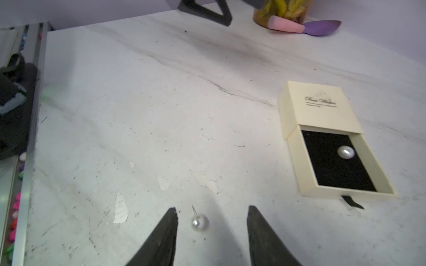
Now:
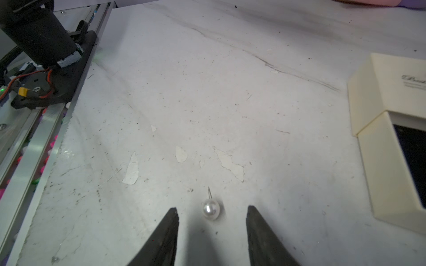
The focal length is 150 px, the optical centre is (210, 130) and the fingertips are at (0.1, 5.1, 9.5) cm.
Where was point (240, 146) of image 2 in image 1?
[211, 165]
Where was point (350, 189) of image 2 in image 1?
[286, 179]
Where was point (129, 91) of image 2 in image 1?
[97, 130]
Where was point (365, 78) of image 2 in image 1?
[286, 99]
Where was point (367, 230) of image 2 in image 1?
[298, 204]
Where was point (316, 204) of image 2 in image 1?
[268, 196]
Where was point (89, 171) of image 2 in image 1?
[75, 222]
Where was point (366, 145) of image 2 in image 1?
[292, 147]
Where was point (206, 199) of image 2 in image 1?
[192, 216]
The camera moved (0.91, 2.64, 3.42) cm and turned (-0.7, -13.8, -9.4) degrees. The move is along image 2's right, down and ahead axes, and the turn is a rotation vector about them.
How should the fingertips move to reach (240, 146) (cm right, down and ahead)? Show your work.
In image 1: (211, 165)
Lens distortion: small, but non-square pixels can throw off triangulation
Estimated depth ~ 14.6 cm
Right of the camera = (x - centre x) * depth / focal length = (240 - 210) * 14.6 / 150 = 2.9 cm
Down from the camera = (y - centre y) * depth / focal length = (146 - 130) * 14.6 / 150 = 1.6 cm
Offset = (right, down, depth) - fingertips = (2.9, 1.6, 14.6) - (0.1, 5.1, 9.5) = (2.8, -3.5, 5.1) cm
If I closed now, would that point be between the fingertips? no
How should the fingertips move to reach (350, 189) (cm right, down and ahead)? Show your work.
In image 1: (286, 179)
Lens distortion: small
With the camera's turn undone = (286, 179) rotated by (0.7, 13.8, 9.4) degrees = (327, 202)
Shift in x = 327 - 350 = -23 px
Pixels from centre = 327 - 210 = 117 px
Depth = (focal length * move right - pixels from centre * move ahead) / shift = (150 * 0.91 - 117 * 3.42) / (-23) = (136.5 - 400.14) / (-23) = -263.64 / (-23) = 11.5 cm
Right of the camera ~ 10.8 cm
Down from the camera ~ 4.3 cm
Offset = (right, down, depth) - fingertips = (10.8, 4.3, 11.5) - (0.1, 5.1, 9.5) = (10.7, -0.8, 2.0) cm
If I closed now, would that point be between the fingertips? no
